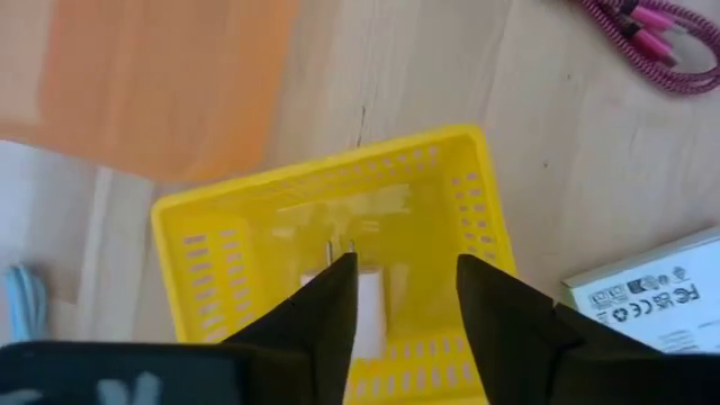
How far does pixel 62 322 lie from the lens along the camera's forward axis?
243 millimetres

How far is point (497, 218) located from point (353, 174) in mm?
68

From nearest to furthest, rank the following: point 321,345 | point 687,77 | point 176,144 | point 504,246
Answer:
point 321,345, point 504,246, point 687,77, point 176,144

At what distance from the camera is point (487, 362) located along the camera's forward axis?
8.2 centimetres

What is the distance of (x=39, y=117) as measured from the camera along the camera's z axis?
0.239 meters

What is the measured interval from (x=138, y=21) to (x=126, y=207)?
11.9cm

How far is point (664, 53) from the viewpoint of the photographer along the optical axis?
0.584ft

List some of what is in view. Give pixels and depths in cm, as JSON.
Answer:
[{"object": "yellow bin", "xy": [450, 169], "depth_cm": 18.7}]

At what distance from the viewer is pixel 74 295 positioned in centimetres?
24.2

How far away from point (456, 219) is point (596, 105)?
95 mm

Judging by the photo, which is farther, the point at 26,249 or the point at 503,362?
the point at 26,249

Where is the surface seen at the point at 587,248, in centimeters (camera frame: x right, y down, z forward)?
(12.0, 2.2, 19.3)

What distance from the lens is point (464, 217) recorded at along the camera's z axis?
190mm

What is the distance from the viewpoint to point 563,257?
0.195 m

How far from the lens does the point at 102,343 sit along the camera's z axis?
0.035m

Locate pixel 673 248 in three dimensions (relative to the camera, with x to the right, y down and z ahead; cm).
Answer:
(15.4, 2.1, 17.9)

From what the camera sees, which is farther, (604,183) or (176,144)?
(176,144)

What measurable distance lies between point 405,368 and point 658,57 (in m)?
0.200
